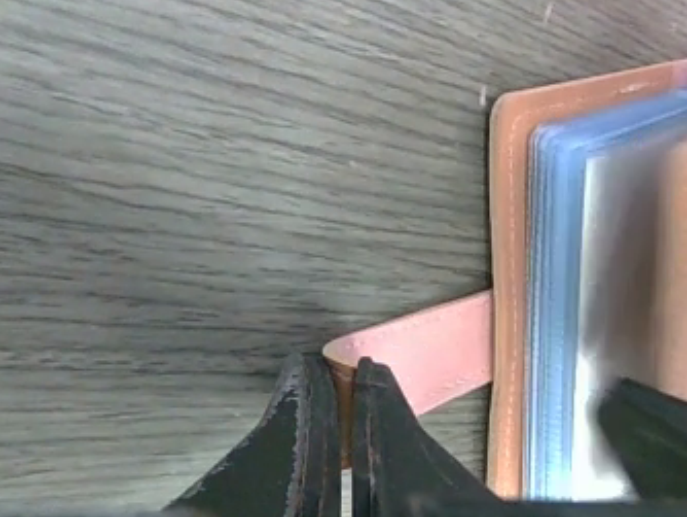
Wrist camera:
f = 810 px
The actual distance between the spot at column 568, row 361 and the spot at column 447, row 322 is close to 3 centimetres.
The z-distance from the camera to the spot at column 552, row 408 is 17 centimetres.
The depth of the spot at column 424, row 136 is 15 centimetres.
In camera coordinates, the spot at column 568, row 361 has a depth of 17 centimetres.
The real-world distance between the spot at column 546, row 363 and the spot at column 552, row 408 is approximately 1 centimetre.
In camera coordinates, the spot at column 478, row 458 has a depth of 19 centimetres.
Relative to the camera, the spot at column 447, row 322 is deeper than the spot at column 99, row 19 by 5 centimetres.
